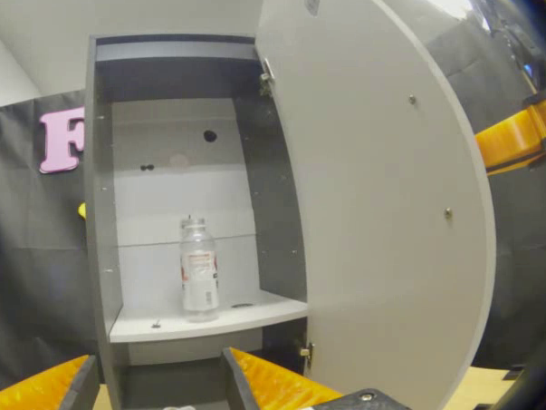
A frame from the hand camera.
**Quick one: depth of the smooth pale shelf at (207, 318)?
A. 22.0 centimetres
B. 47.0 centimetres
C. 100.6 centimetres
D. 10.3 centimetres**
B.

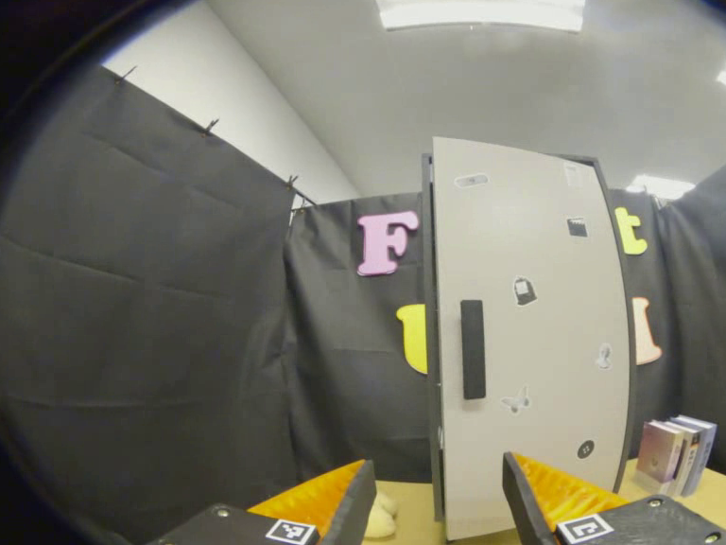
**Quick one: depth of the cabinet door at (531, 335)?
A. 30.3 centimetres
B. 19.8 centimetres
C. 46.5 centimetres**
C.

